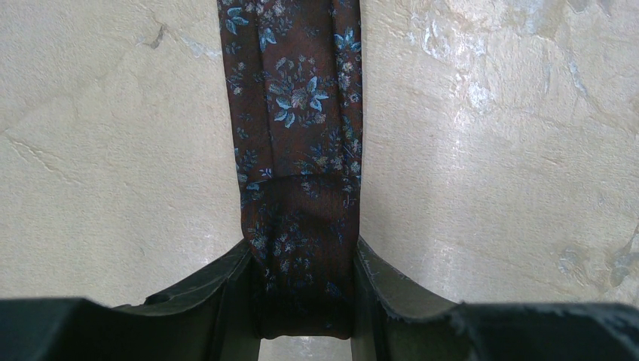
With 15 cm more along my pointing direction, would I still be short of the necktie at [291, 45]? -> no
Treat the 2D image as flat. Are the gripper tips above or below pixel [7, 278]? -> above
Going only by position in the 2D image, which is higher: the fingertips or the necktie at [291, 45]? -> the necktie at [291, 45]
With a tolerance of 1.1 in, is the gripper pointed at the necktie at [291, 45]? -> no
